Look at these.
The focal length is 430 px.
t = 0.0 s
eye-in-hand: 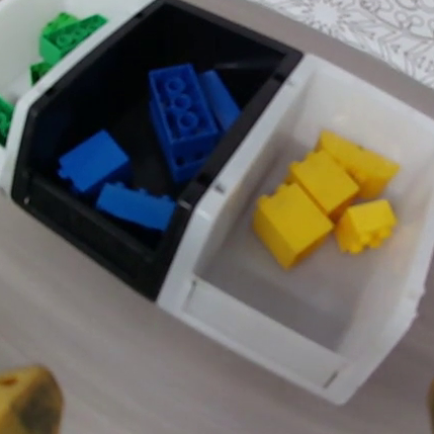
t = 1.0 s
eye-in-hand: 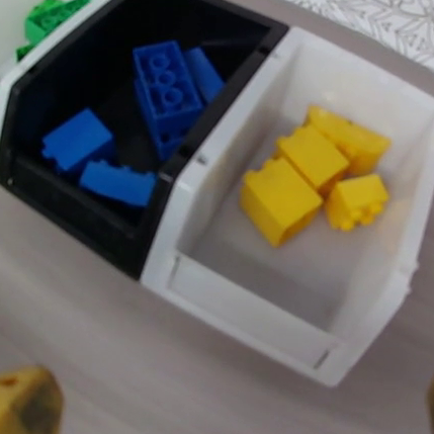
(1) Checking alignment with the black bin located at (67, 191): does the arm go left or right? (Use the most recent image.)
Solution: Left.
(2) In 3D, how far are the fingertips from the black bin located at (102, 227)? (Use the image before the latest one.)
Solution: Approximately 6.5 inches.
